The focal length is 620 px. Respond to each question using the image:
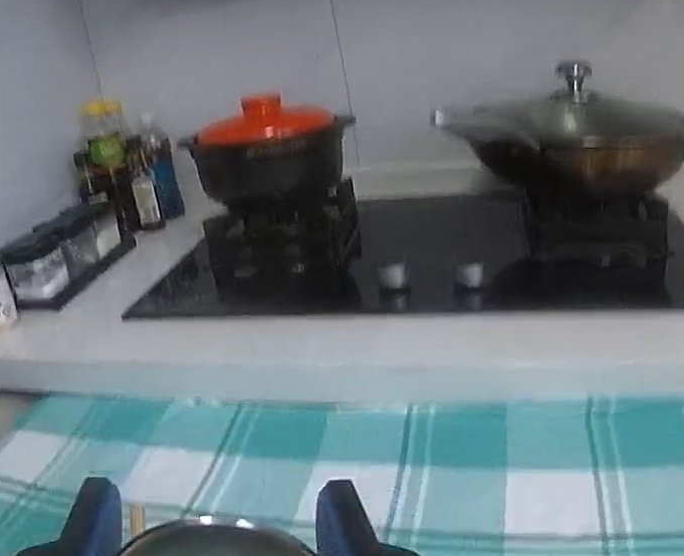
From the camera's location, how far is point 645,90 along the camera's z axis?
94.5 centimetres

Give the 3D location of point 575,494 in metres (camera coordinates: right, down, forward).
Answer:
(0.196, 0.167, 0.456)

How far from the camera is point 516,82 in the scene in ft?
3.254

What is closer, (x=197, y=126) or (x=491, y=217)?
(x=491, y=217)

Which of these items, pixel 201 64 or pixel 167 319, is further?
pixel 201 64

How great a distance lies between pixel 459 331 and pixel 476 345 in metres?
0.032

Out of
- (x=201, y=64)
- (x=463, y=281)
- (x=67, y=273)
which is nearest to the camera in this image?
(x=463, y=281)

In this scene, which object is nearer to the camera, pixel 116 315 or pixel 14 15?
pixel 116 315

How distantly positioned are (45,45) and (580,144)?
0.867 meters

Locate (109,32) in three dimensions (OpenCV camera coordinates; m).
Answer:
(-0.425, -0.484, 1.067)

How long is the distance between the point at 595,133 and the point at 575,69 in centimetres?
12.9

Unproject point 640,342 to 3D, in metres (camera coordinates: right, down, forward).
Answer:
(0.297, 0.056, 0.555)

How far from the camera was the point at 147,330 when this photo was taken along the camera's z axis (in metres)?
0.698

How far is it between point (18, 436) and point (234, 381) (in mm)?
257

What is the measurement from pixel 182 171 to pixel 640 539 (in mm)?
1003

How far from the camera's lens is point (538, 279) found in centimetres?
69.5

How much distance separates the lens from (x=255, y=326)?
67.9cm

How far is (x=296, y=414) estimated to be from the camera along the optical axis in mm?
598

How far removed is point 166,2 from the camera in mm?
1030

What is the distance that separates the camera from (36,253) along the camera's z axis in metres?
0.776

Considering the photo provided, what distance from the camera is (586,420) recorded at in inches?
20.84

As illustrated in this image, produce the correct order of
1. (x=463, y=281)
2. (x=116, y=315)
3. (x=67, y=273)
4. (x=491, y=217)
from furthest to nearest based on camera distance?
(x=491, y=217)
(x=67, y=273)
(x=116, y=315)
(x=463, y=281)

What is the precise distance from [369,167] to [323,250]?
33.7cm
